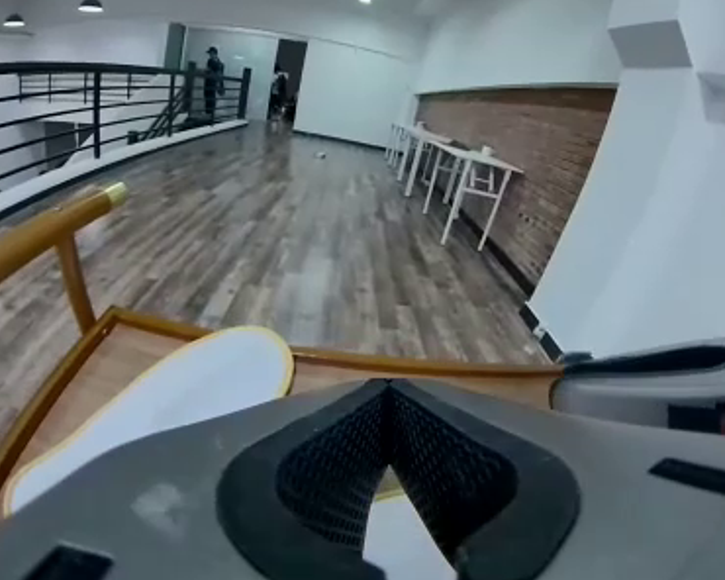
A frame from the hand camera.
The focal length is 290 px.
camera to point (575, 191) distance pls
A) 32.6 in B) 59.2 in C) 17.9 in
B)

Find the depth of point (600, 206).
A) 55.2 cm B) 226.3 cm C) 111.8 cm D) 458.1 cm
C)

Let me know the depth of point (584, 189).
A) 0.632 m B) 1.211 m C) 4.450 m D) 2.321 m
B)

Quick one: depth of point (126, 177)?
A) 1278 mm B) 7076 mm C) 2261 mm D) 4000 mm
C)

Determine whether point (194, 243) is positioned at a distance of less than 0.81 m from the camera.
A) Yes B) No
B)

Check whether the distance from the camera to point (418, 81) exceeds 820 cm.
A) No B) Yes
A)

